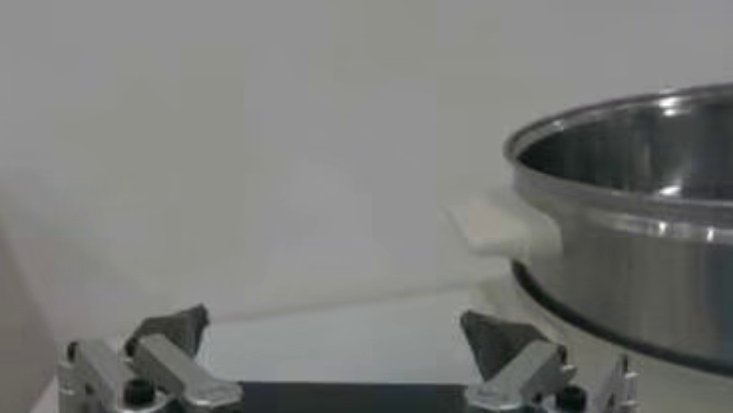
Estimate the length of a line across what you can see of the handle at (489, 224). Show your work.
Physical span ≈ 5.3 cm
Edge pixels: (455, 224), (554, 224)
Span in the image = 554 - 455 = 99 px
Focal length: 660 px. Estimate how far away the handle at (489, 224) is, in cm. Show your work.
Depth = focal length * physical span / span in the image = 660 * 5.3 / 99 = 35.3 cm
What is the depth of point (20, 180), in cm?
69.3
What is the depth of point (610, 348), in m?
0.309
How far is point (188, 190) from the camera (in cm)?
69.6
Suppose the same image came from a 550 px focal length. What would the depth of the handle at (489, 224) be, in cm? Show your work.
Depth = focal length * physical span / span in the image = 550 * 5.3 / 99 = 29.4 cm
